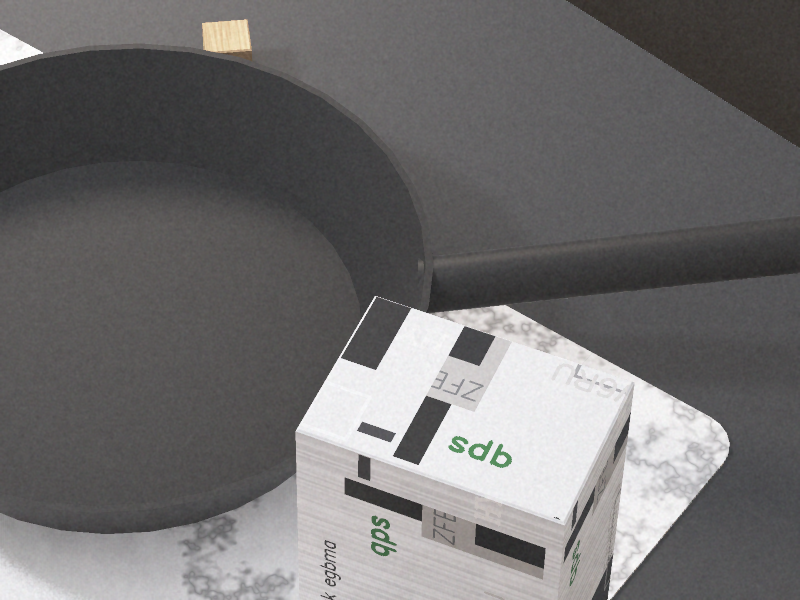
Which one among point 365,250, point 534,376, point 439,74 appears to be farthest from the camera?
point 439,74

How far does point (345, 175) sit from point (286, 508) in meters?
0.150

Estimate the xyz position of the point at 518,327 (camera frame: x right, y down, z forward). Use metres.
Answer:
(0.047, 0.011, 1.068)

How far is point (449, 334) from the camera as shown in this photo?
2.808 feet

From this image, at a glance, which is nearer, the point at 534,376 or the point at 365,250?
the point at 534,376

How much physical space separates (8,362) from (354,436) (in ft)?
0.850

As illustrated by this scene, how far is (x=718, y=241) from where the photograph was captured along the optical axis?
1.012 m

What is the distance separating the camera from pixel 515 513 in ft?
2.669

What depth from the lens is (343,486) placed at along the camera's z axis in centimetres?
84.0

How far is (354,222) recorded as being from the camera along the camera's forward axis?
3.543ft

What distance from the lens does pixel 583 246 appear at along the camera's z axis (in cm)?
102.2

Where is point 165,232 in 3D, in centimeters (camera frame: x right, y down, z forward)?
(-9.5, -2.7, 109.3)

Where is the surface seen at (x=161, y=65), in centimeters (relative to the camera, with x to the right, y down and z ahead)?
(-9.8, -9.6, 110.7)

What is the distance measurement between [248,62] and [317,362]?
0.135m

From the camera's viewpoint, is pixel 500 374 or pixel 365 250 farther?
pixel 365 250

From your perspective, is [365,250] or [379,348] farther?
[365,250]

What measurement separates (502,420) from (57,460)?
244 mm

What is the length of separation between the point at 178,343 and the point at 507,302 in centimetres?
13.1

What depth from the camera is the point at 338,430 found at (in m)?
0.830

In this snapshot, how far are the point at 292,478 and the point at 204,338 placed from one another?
75mm

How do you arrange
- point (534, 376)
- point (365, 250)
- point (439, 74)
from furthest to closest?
1. point (439, 74)
2. point (365, 250)
3. point (534, 376)

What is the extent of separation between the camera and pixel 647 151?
3.725 ft

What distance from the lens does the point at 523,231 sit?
1104mm
